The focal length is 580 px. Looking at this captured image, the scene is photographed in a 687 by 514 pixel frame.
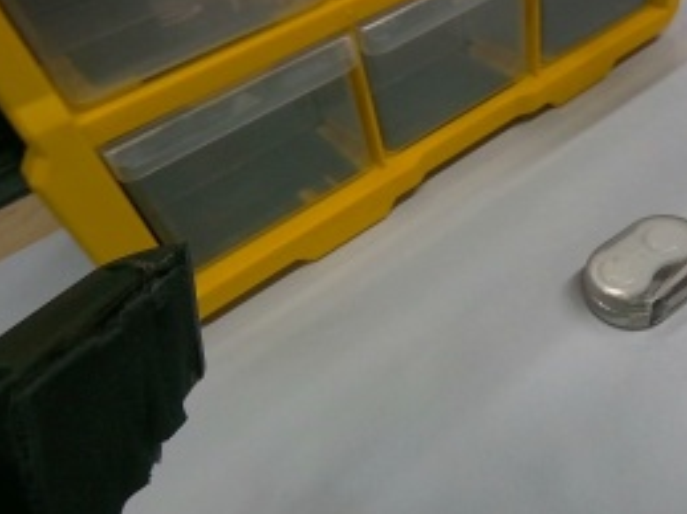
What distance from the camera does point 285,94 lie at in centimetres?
25.6

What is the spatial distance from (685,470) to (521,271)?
0.115 metres

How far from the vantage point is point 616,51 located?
361 millimetres

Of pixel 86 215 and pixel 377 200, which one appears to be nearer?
pixel 86 215

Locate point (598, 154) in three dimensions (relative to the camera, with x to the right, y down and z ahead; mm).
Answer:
(150, -60, 321)

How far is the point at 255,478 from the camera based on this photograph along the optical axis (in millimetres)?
241

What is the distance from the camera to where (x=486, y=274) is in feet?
0.927

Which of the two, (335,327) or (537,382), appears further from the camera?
(335,327)

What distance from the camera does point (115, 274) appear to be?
8.4cm

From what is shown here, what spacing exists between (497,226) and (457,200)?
32 millimetres

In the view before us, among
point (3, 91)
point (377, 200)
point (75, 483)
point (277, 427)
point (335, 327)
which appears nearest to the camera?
point (75, 483)

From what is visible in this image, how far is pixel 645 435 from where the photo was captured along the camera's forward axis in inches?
8.20

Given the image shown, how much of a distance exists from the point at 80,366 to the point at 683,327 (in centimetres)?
24.4

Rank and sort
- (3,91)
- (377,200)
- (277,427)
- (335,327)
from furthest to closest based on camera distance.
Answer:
(377,200)
(335,327)
(277,427)
(3,91)

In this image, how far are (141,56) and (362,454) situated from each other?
177mm

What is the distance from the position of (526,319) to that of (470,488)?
8.2 centimetres

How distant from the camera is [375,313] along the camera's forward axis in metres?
0.283

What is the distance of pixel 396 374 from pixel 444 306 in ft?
0.139

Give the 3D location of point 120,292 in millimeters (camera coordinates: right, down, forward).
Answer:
(-28, 4, 78)

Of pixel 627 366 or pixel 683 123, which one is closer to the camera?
pixel 627 366

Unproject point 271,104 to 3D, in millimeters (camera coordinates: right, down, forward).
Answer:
(-30, -66, 254)

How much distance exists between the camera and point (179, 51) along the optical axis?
235 millimetres

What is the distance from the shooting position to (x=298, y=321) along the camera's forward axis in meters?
0.292
